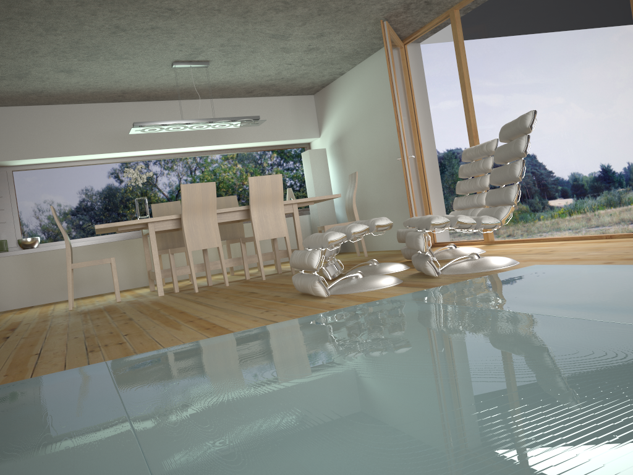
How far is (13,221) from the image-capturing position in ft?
22.8

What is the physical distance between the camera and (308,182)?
8.00 m

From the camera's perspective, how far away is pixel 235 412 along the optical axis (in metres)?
1.40

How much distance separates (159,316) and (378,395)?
2635 millimetres

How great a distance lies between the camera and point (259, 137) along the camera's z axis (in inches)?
315

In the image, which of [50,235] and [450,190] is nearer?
[50,235]

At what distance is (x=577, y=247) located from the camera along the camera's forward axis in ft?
13.3

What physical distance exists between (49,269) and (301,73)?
158 inches

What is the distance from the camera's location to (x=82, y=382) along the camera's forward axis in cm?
202

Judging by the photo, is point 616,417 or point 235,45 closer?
point 616,417

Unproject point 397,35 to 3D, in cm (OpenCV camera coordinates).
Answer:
(92, -211, 622)

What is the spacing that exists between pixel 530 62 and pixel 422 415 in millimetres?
4395

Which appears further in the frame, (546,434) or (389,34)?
(389,34)

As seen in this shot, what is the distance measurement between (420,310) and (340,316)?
388 mm

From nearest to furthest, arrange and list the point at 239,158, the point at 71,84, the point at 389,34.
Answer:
1. the point at 389,34
2. the point at 71,84
3. the point at 239,158

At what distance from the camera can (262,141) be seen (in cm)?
803

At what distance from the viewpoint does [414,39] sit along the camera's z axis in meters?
6.31

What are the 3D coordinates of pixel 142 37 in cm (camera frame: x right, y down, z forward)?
(-164, -173, 517)

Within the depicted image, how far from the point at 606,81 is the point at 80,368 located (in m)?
4.11

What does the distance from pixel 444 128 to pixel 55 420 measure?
19.5 m

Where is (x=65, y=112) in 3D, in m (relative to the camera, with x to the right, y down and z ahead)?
(-3.19, -1.38, 6.95)

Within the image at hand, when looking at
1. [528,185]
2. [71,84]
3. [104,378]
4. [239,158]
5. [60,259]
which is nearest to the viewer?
[104,378]

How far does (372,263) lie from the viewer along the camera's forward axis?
4456 mm
